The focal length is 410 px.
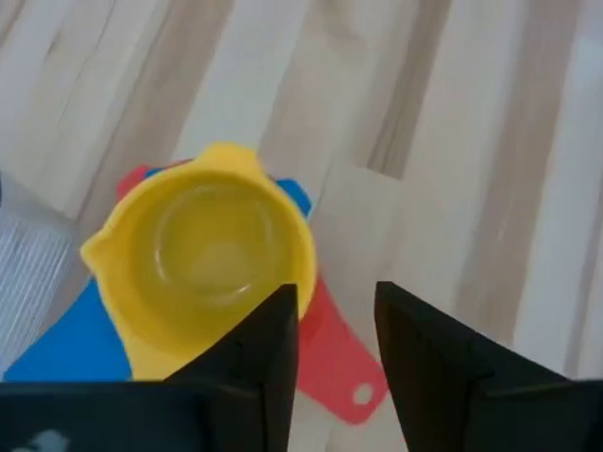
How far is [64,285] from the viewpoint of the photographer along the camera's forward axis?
0.212 metres

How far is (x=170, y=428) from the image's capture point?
36 mm

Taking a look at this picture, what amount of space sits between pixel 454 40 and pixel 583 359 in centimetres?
21.1

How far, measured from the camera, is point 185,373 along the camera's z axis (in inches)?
2.38

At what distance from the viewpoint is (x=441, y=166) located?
248mm

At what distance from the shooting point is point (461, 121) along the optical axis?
254mm

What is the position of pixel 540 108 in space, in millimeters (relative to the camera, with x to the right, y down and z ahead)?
(154, -76, 262)

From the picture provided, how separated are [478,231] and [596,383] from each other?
22.1 cm

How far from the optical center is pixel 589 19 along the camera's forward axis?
0.913 ft

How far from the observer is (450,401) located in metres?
0.064

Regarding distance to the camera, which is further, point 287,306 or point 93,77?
point 93,77

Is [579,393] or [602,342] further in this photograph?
[602,342]

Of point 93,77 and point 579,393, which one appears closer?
point 579,393

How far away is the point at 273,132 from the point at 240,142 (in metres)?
0.020

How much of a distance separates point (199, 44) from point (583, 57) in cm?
25.2

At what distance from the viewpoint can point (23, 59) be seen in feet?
0.754

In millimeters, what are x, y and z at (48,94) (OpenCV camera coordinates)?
(-143, -74, 228)
